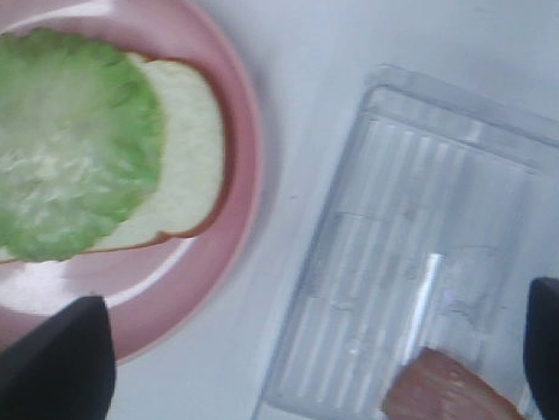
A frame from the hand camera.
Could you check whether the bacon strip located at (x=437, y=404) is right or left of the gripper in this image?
right
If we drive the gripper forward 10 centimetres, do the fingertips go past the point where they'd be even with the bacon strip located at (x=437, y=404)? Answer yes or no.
no
